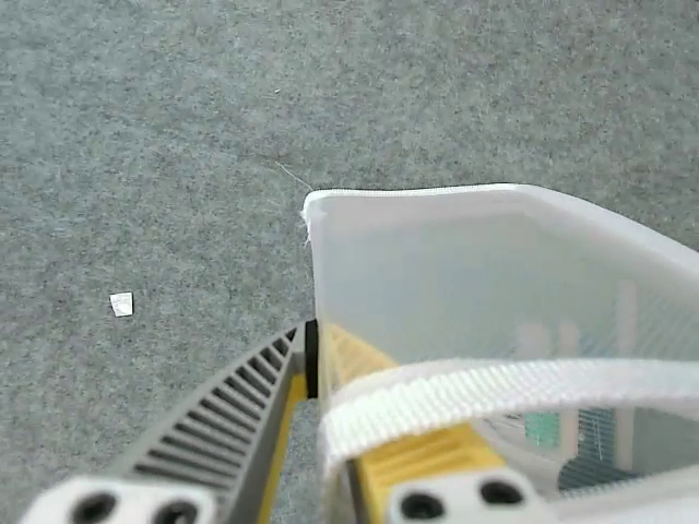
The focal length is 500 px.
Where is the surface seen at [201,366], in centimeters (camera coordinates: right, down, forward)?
(-8.2, 6.7, 30.2)

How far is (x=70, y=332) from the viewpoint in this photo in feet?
1.005

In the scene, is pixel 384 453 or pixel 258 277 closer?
pixel 384 453

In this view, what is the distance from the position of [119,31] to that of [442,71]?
232 millimetres

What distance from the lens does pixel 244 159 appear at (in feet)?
1.097

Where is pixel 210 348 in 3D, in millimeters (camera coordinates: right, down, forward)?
(-78, 57, 305)

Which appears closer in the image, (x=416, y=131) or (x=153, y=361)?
(x=153, y=361)

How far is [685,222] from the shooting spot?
32.8 cm

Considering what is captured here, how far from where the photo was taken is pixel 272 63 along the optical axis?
13.87 inches

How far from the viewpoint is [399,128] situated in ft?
1.121

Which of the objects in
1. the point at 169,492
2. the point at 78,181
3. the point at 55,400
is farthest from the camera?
the point at 78,181

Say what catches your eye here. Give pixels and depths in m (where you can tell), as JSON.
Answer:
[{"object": "pouch", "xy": [469, 273]}, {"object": "white scrap", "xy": [122, 305], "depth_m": 0.309}]

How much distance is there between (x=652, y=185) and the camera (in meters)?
0.335

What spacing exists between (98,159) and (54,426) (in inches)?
6.66

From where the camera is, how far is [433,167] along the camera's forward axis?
33.5 cm

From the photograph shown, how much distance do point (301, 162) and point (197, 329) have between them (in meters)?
0.128

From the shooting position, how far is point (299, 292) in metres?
0.314

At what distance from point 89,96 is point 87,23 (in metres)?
0.059
